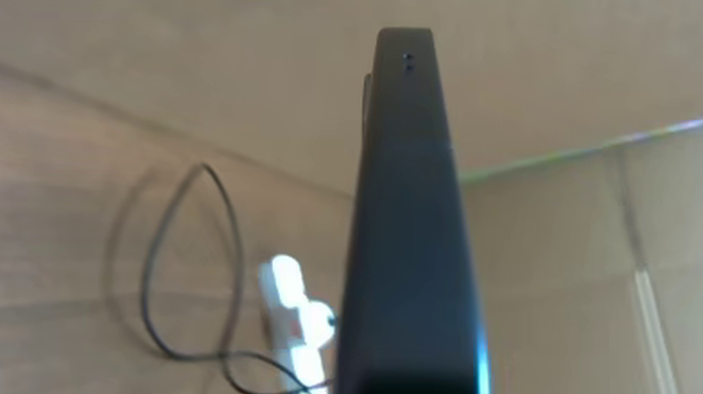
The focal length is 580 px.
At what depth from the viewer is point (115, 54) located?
42.1cm

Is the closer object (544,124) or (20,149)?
(20,149)

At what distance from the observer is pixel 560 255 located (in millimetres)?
1010

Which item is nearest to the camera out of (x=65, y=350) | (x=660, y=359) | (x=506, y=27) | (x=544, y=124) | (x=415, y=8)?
(x=65, y=350)

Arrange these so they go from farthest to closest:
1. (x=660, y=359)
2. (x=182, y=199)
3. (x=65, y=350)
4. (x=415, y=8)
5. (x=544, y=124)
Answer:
1. (x=660, y=359)
2. (x=544, y=124)
3. (x=182, y=199)
4. (x=415, y=8)
5. (x=65, y=350)

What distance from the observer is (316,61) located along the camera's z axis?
0.487 m

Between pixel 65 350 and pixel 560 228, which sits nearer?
pixel 65 350

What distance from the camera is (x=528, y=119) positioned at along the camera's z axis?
753 millimetres

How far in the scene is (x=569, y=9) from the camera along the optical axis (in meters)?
0.476

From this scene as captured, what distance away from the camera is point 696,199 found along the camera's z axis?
95.3 cm

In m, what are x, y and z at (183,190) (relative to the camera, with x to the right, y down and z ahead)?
(-0.161, -0.005, 0.573)

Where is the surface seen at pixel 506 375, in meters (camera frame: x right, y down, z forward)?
(0.278, 0.319, 1.012)

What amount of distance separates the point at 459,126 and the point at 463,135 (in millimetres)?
49

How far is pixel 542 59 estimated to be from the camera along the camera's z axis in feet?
1.862

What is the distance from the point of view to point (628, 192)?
3.248 feet

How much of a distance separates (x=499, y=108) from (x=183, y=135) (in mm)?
358

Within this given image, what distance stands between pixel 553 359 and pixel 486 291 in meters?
0.165

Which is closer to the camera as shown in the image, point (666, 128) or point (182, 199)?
point (182, 199)

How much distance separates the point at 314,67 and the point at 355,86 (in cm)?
6.3

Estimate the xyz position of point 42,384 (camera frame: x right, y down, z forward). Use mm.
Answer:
(-197, 120, 369)

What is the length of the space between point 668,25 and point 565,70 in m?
0.102

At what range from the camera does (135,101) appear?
49.8 cm

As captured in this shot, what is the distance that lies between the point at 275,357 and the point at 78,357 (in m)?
0.275
